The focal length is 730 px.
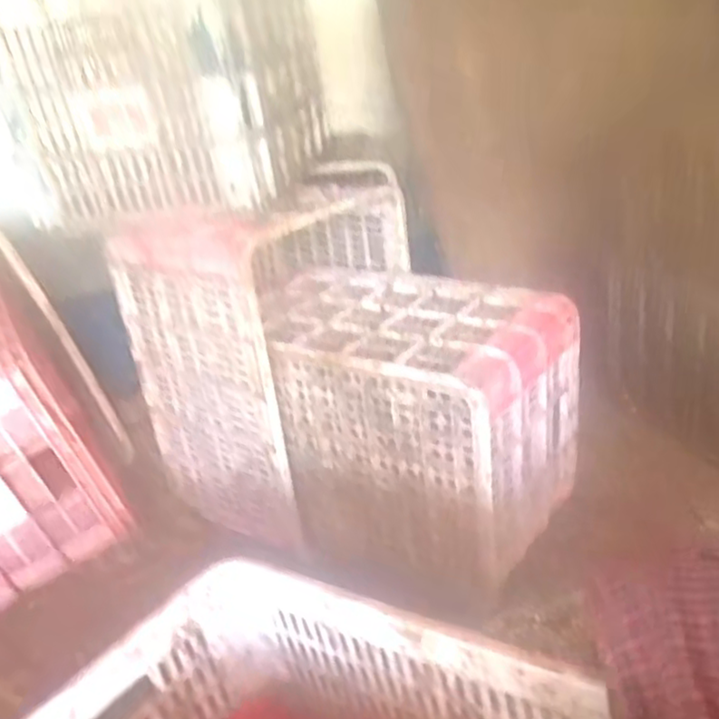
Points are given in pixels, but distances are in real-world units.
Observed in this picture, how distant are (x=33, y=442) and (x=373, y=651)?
626mm

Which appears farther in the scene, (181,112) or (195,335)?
(195,335)

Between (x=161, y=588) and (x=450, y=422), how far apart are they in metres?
0.62

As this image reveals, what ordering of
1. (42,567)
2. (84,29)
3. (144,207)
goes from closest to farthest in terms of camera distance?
(84,29), (144,207), (42,567)

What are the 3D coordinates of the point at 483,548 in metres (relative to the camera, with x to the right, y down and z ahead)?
(0.169, 0.256, 0.963)

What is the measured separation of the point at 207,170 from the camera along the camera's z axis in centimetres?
101.0

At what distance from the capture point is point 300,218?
3.295 ft

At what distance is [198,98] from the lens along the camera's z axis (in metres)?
0.96

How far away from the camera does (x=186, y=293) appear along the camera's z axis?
105.2 centimetres

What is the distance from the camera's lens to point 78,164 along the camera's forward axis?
40.31 inches

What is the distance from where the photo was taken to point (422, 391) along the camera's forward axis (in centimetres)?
89.3

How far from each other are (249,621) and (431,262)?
1.40 metres

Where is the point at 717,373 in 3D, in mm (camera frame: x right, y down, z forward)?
(627, 24, 1233)

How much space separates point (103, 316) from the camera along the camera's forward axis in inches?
56.28

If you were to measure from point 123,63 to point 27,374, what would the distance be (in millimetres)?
430

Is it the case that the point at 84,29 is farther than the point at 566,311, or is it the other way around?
the point at 566,311

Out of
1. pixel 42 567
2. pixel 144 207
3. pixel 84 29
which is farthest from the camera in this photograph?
pixel 42 567

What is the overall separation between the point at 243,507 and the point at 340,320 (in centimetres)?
35.7

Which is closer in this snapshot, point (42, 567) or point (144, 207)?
point (144, 207)

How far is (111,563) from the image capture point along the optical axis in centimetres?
119.6

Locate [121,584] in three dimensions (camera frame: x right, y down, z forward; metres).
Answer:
(-0.384, 0.366, 1.191)

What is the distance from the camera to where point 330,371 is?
96.5cm

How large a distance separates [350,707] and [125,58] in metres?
0.81
